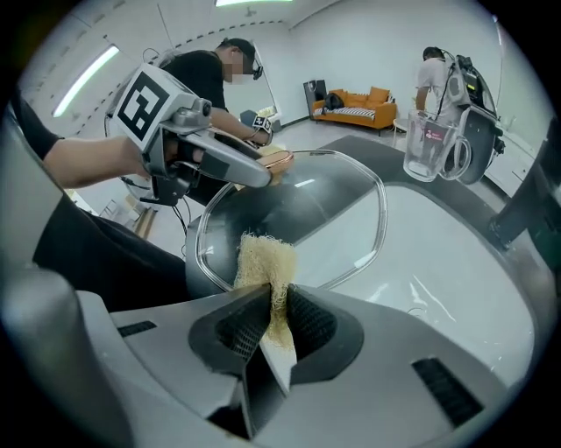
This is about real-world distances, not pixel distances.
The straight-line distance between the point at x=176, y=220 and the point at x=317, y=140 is 2777 mm.
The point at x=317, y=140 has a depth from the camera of 2088 mm.
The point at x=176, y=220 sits 1863 mm from the camera.
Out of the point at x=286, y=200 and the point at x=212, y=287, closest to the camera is the point at x=212, y=287.
